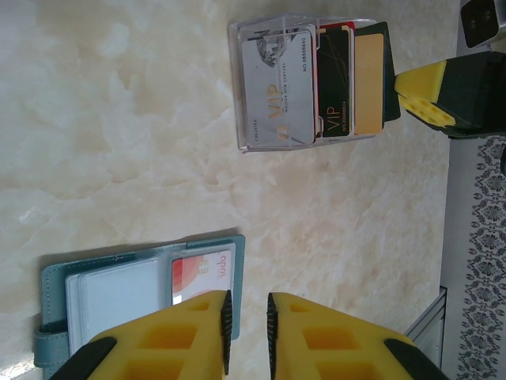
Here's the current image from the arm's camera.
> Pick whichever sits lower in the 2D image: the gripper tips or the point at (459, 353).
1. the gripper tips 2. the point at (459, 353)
2
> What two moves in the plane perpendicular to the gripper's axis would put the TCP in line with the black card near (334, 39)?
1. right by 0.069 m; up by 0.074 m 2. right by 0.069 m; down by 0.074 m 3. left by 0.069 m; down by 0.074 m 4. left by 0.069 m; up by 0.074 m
1
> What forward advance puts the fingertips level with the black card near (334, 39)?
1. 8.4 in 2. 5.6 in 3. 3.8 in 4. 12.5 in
1
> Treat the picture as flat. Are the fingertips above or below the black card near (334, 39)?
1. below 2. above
1
